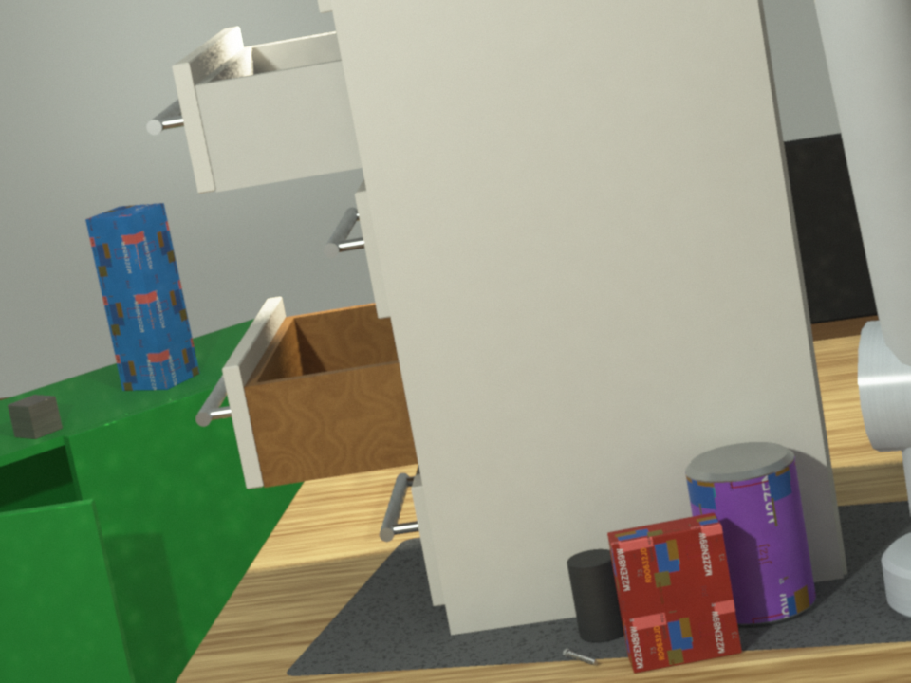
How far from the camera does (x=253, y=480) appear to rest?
1.693 metres

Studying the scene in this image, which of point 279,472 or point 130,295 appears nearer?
point 279,472

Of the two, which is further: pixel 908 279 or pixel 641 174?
pixel 641 174

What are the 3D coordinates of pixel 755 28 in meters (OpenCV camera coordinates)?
(0.198, -0.207, 1.571)

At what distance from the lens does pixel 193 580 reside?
9.199ft

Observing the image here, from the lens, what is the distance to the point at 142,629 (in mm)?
2769

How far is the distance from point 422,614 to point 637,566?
9.94 inches

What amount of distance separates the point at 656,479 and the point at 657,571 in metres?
0.122

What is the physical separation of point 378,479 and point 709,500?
0.576 meters

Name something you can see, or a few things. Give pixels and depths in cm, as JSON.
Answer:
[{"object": "can", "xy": [757, 527], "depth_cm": 157.5}, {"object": "cylinder", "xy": [595, 596], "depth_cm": 161.3}]

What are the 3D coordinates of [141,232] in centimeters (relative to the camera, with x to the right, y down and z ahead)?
(-36.9, -12.8, 280.1)

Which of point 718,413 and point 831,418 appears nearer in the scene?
point 718,413

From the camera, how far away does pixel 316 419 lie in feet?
5.516

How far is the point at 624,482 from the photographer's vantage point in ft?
5.423

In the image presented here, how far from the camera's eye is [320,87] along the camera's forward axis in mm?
1624

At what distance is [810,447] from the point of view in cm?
163.8

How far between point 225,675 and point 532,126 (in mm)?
449

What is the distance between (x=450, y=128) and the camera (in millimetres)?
1601
